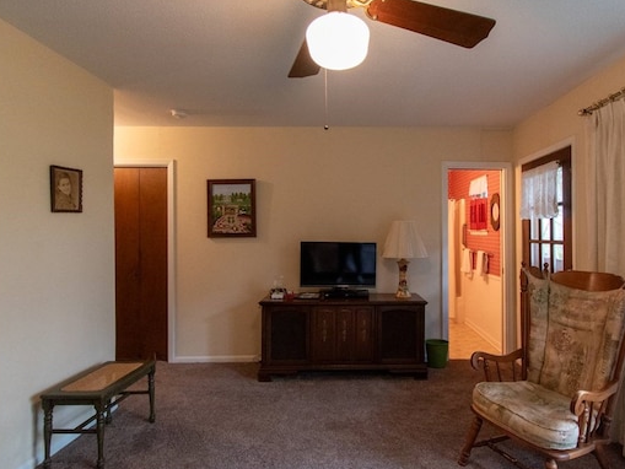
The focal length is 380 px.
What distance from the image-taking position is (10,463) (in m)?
2.11

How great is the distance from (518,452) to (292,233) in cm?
262

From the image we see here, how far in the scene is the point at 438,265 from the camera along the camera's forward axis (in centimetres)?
400

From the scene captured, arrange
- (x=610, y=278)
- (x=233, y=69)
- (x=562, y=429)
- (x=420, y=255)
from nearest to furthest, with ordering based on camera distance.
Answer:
(x=562, y=429) < (x=610, y=278) < (x=233, y=69) < (x=420, y=255)

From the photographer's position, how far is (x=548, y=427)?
1.78 m

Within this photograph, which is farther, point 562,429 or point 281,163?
point 281,163

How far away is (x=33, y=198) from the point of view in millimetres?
2255

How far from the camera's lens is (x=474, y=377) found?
138 inches

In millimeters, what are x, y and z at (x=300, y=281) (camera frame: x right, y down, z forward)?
(-124, 488, 3914)

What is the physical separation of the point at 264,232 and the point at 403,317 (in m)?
1.64

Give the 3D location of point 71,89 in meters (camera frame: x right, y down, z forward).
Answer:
(-1.60, -0.97, 2.55)

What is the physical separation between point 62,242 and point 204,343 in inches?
76.2

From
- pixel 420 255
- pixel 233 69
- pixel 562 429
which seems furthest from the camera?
pixel 420 255

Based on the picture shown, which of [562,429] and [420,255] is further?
[420,255]

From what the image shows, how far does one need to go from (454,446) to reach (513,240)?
235 cm

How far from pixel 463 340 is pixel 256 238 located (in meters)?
2.89

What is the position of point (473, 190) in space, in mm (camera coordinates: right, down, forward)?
(2261, -612, 5235)

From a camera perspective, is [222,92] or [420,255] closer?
[222,92]

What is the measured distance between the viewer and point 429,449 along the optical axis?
7.66 feet

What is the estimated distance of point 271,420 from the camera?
108 inches

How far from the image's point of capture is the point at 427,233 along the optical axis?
4.01 metres

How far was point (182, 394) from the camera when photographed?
3214mm

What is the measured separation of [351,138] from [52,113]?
8.55 feet
